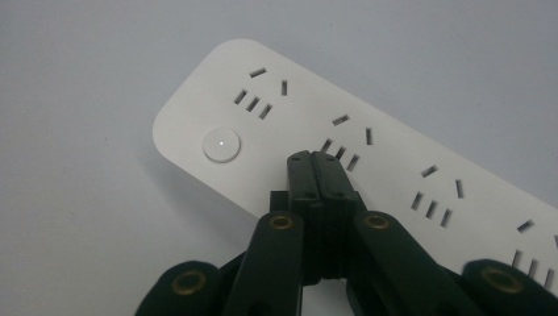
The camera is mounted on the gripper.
1. distance from camera to point (416, 44)? Round it.
The camera is 18 cm from point (416, 44).
2. need distance point (340, 36) to point (109, 167)
Round it.
They're about 15 cm apart.
3. What is the depth value of point (88, 84)? Round it.
It's about 15 cm away.
4. Does the camera see point (109, 167) at a greater distance than point (340, 36)?
No.
5. I want to know how far point (171, 83) is from point (20, 148). Round it.
I'd say 8 cm.
6. What is the distance between the camera and point (171, 83)? Round it.
16 cm or so.
